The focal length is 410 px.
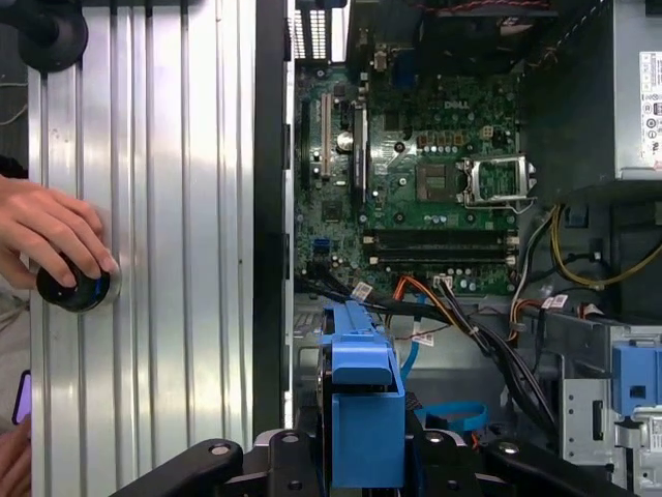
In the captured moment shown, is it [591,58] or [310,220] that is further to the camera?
[310,220]

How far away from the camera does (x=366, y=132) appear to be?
0.37 meters

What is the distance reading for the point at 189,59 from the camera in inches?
18.05

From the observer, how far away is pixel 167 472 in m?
0.09

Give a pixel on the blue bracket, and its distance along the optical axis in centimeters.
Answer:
[363,404], 11.7 centimeters

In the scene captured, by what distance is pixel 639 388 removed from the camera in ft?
0.93

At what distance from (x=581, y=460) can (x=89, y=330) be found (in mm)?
477

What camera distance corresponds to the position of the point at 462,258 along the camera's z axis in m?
0.42

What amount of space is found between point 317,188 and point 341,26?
15.3cm

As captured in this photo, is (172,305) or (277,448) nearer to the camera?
(277,448)

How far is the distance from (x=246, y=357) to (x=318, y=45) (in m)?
0.33

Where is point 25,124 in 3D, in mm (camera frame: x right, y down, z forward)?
(-984, -416, 1316)

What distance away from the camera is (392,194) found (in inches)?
17.07

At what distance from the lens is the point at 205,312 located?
451 millimetres

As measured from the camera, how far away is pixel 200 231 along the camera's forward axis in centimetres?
45.3

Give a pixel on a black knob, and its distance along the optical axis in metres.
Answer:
[73, 291], 0.401 metres

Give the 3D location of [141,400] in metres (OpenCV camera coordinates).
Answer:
(-0.206, 0.161, 0.448)

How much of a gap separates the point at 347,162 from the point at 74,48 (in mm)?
331

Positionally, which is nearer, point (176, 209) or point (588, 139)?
point (588, 139)
